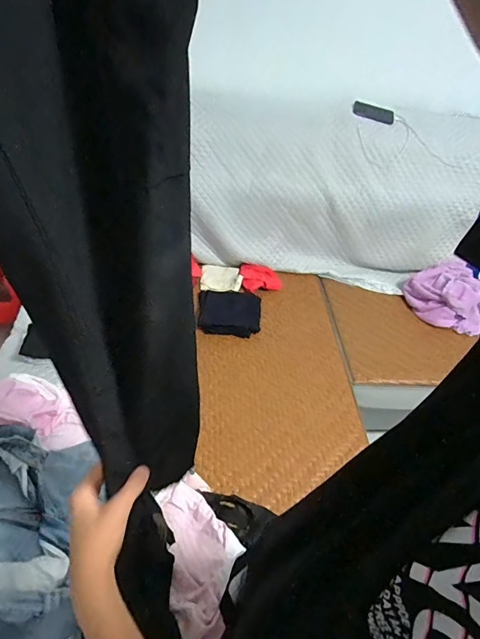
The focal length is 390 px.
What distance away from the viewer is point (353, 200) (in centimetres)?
154.0

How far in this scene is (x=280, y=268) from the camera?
1.647 meters

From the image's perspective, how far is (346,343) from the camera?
139.7cm

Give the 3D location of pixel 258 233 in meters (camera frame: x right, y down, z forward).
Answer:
(0.075, -0.341, 1.581)

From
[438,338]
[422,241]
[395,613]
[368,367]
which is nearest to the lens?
[395,613]

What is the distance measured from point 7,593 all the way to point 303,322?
1.128 metres

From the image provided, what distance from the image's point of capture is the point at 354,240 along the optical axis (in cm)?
163.1

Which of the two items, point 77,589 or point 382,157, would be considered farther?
point 382,157

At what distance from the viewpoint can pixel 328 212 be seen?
1.548m

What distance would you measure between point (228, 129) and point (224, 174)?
149 millimetres

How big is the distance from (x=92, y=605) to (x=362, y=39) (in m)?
1.469

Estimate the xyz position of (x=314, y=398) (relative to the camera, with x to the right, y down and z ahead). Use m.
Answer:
(0.228, 0.242, 1.194)

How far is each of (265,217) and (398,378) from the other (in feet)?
2.536

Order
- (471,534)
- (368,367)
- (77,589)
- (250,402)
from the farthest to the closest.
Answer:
(368,367) > (250,402) > (77,589) > (471,534)

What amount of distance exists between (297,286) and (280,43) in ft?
2.763

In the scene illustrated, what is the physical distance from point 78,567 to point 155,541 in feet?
1.188

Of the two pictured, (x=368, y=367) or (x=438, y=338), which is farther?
(x=438, y=338)

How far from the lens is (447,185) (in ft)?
5.254

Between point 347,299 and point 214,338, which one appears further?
point 347,299

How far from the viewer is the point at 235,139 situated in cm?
136.6

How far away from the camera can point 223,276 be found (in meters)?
1.570

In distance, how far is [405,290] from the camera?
65.07 inches

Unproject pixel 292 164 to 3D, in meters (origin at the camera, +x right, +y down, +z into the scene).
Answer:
(0.192, -0.563, 1.449)
